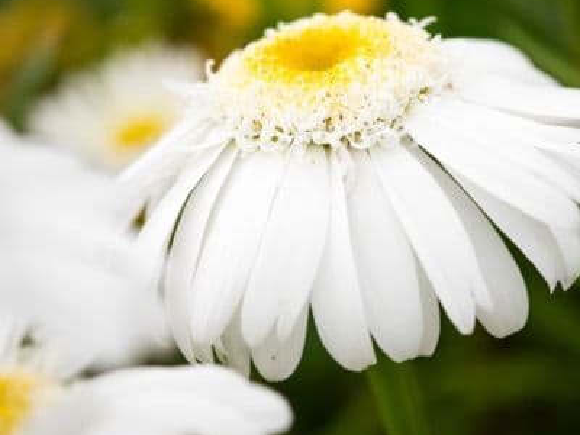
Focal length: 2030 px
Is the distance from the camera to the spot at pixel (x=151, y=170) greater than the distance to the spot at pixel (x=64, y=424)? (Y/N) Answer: Y
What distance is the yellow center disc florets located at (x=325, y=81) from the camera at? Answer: 0.264 m
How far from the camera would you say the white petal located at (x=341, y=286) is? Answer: 0.240 m
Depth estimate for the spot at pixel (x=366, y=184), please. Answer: 0.252 m
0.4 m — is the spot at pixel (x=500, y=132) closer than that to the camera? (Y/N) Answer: Y
